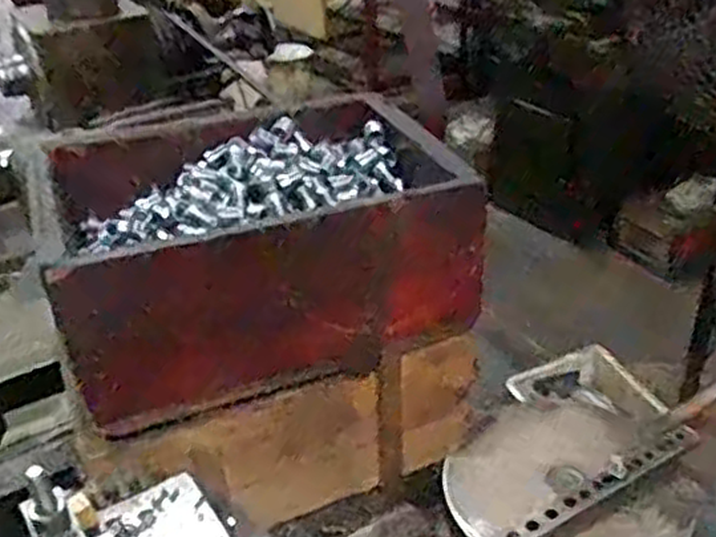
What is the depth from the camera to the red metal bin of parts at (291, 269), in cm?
74.1
